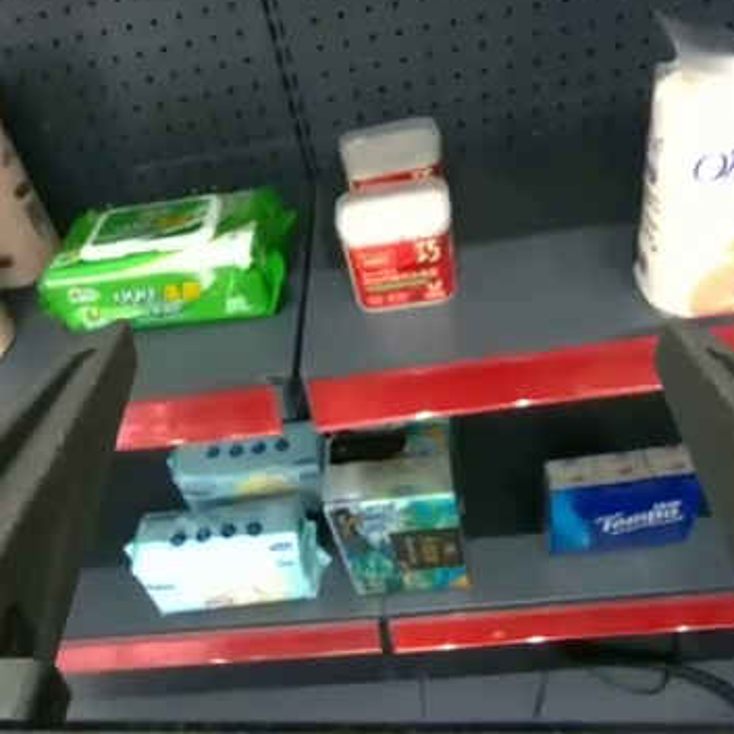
The green wipes near 173,256: how wide? Reply in plain English.

I'd say 10.7 cm.

Can you estimate how long the green wipes near 173,256 is? Reply in plain English.

My estimate is 19.9 cm.

Work out how far the red-and-white jars near 394,248 is from the camera's viewpoint. Reply in plain English.

49.3 cm or so.

